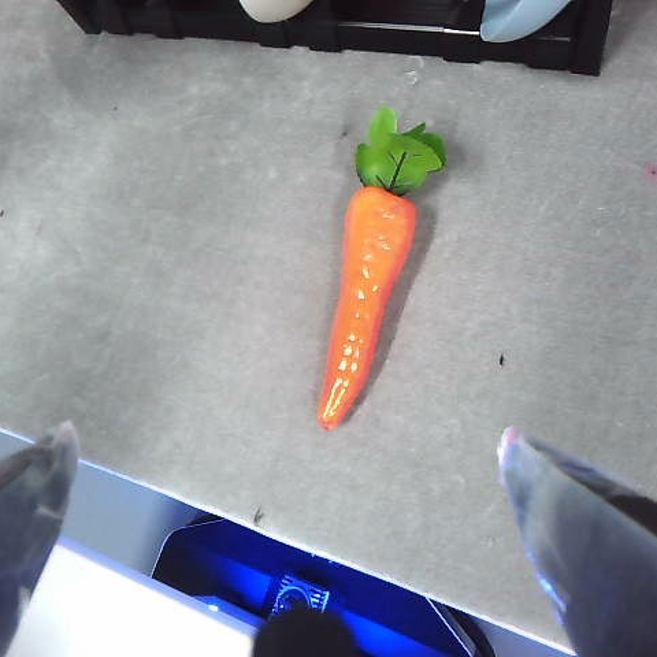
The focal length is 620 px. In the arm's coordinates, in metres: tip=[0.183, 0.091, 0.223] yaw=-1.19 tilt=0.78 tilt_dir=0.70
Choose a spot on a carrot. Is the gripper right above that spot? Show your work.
Carrot: at (368, 293)
Where the gripper would land: (410, 517)
Gap right in the image ≈ -0.013 m
Gap up in the image ≈ 0.119 m
Image right, in the arm's axes = (cos(yaw), sin(yaw)) = (cos(-1.19), sin(-1.19)) = (0.372, -0.928)
Image up, in the arm's axes = (-sin(yaw), cos(yaw)) = (0.928, 0.372)
Move = gap right × image right + gap up × image up = -0.013 × (0.372, -0.928) + 0.119 × (0.928, 0.372) = (0.106, 0.056) m
New position = tip + move = (0.183, 0.091) + (0.106, 0.056) = (0.289, 0.147) m
Length of the move = √(0.106² + 0.056²) = 0.120 m
Lined up (within 0.02 m)? 0.120 ≥ 0.02, so no
